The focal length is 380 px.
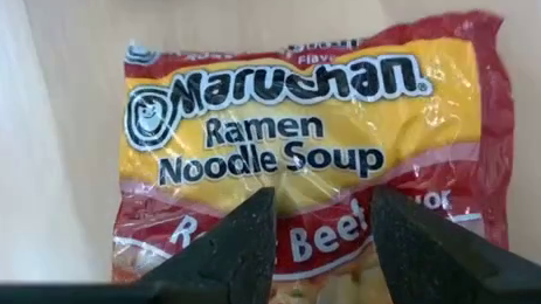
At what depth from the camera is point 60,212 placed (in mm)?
147

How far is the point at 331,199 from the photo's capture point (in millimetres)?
99

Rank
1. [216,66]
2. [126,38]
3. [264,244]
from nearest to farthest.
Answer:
[264,244] < [216,66] < [126,38]

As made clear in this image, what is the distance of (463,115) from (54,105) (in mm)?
140

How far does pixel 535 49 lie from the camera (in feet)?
0.37

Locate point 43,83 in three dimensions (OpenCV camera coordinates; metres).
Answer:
(-0.085, -0.026, 0.147)

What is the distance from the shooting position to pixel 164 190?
107 millimetres

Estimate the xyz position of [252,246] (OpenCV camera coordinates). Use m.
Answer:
(-0.003, 0.018, 0.073)

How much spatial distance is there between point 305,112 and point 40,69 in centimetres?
10.9

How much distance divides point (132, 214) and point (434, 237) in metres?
0.08

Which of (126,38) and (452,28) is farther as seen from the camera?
(126,38)

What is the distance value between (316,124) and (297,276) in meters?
0.04

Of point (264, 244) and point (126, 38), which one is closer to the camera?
point (264, 244)

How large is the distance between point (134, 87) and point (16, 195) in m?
0.08

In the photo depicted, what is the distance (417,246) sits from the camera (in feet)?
0.27

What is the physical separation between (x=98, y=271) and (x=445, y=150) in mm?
127

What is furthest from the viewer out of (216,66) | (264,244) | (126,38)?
(126,38)

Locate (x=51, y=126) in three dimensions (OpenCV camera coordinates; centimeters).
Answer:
(-8.2, -1.0, 14.7)

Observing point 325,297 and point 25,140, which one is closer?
point 325,297

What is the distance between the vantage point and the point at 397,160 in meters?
0.10

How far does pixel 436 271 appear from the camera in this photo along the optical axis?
7.5 cm

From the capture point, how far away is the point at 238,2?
13.0cm

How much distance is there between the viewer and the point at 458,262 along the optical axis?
0.07 metres
